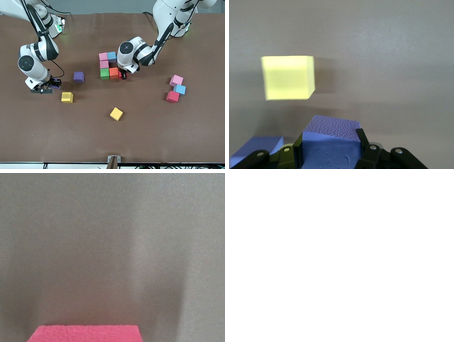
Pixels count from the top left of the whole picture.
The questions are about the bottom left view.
depth of the surface at (x=215, y=301) Estimated at 0.164 m.
The surface at (x=109, y=195) to the surface at (x=183, y=305), how far? The distance is about 0.078 m.
How much distance lies between the surface at (x=185, y=315) and the surface at (x=62, y=257), point to point? ~0.081 m
Looking at this photo, what's the depth of the surface at (x=70, y=219)? Around 0.163 m.
